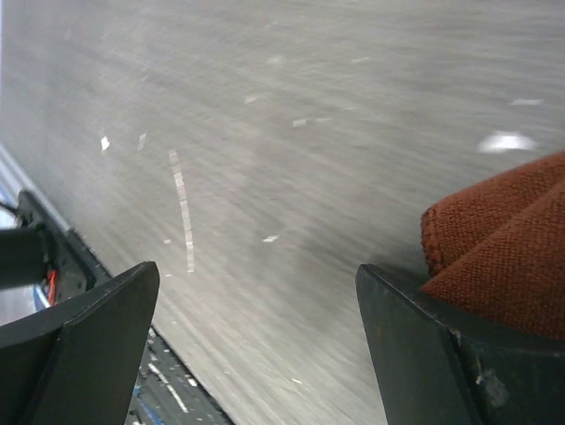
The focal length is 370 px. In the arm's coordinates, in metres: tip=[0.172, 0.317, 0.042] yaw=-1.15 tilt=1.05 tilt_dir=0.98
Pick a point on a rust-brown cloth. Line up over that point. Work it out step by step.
Rust-brown cloth: pixel (493, 237)
Going straight down, the gripper lands at: (302, 263)
Error right in the image ~ 0.081 m
Error up in the image ~ 0.017 m
Image right, in the arm's axes = (cos(yaw), sin(yaw)) = (cos(-1.15), sin(-1.15)) = (0.408, -0.913)
Image up, in the arm's axes = (-sin(yaw), cos(yaw)) = (0.913, 0.408)
Move = error right * image right + error up * image up = 0.081 * (0.408, -0.913) + 0.017 * (0.913, 0.408) = (0.049, -0.067) m
Target = tip + move = (0.172, 0.317) + (0.049, -0.067) = (0.221, 0.250) m
Distance to move = sqrt(0.049**2 + (-0.067)**2) = 0.083 m
Lined up to begin with (within 0.02 m)? 0.083 >= 0.02, so no
